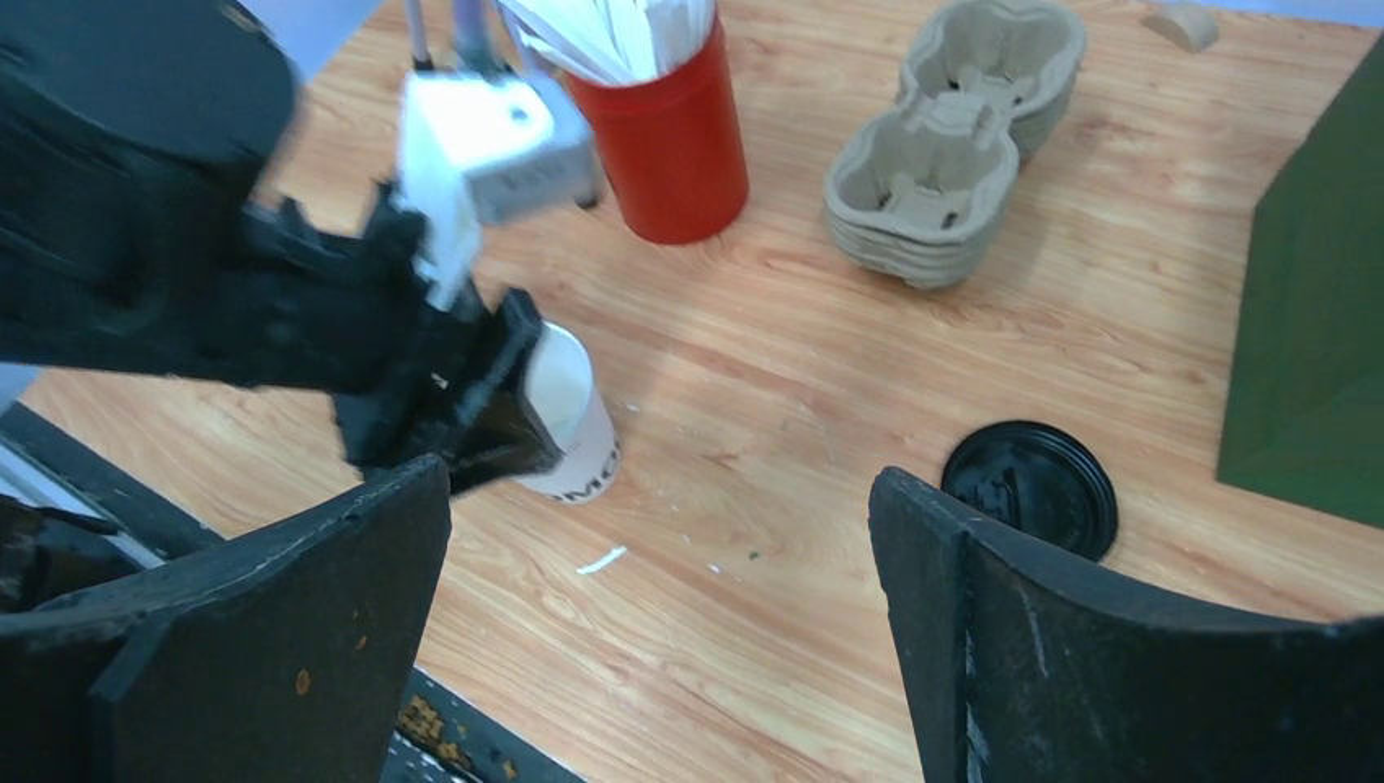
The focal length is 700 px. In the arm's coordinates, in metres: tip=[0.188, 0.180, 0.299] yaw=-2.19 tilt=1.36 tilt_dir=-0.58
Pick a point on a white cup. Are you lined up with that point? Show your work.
White cup: pixel (560, 384)
Spot straight below the gripper: (768, 648)
Gap right in the image ≈ -0.094 m
Gap up in the image ≈ 0.120 m
Image right, in the arm's axes = (cos(yaw), sin(yaw)) = (cos(-2.19), sin(-2.19)) = (-0.580, -0.814)
Image up, in the arm's axes = (-sin(yaw), cos(yaw)) = (0.814, -0.580)
Move = gap right * image right + gap up * image up = -0.094 * (-0.580, -0.814) + 0.120 * (0.814, -0.580) = (0.152, 0.007) m
Goal = tip + move = (0.188, 0.180) + (0.152, 0.007) = (0.340, 0.187) m
Distance to move = sqrt(0.152^2 + 0.007^2) = 0.152 m
Lined up (within 0.02 m)? 0.152 >= 0.02, so no
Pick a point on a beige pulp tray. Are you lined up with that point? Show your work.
Beige pulp tray: pixel (924, 170)
Spot straight below the gripper: (768, 648)
Gap right in the image ≈ 0.124 m
Gap up in the image ≈ 0.293 m
Image right, in the arm's axes = (cos(yaw), sin(yaw)) = (cos(-2.19), sin(-2.19)) = (-0.580, -0.814)
Image up, in the arm's axes = (-sin(yaw), cos(yaw)) = (0.814, -0.580)
Move = gap right * image right + gap up * image up = 0.124 * (-0.580, -0.814) + 0.293 * (0.814, -0.580) = (0.167, -0.271) m
Goal = tip + move = (0.188, 0.180) + (0.167, -0.271) = (0.355, -0.091) m
Distance to move = sqrt(0.167^2 + (-0.271)^2) = 0.318 m
Lined up (within 0.02 m)? 0.318 >= 0.02, so no
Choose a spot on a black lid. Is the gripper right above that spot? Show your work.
Black lid: pixel (1020, 472)
Spot straight below the gripper: (768, 648)
Gap right in the image ≈ 0.151 m
Gap up in the image ≈ 0.090 m
Image right, in the arm's axes = (cos(yaw), sin(yaw)) = (cos(-2.19), sin(-2.19)) = (-0.580, -0.814)
Image up, in the arm's axes = (-sin(yaw), cos(yaw)) = (0.814, -0.580)
Move = gap right * image right + gap up * image up = 0.151 * (-0.580, -0.814) + 0.090 * (0.814, -0.580) = (-0.014, -0.175) m
Goal = tip + move = (0.188, 0.180) + (-0.014, -0.175) = (0.174, 0.005) m
Distance to move = sqrt((-0.014)^2 + (-0.175)^2) = 0.176 m
Lined up (within 0.02 m)? 0.176 >= 0.02, so no
